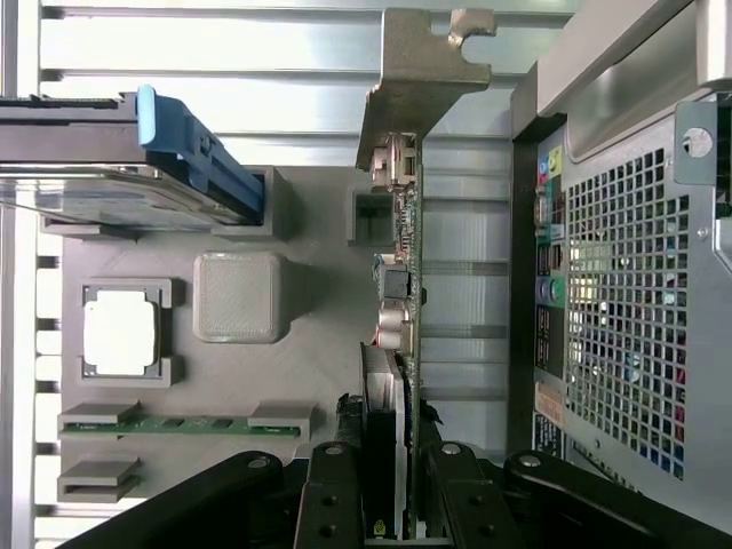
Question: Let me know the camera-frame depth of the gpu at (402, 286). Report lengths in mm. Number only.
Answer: 134

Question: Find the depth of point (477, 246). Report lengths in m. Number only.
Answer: 0.284

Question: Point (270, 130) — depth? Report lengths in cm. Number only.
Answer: 28.5

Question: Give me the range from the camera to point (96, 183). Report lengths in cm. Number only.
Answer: 14.5

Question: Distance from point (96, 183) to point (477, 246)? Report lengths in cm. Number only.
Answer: 21.1

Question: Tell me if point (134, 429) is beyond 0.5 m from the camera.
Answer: no

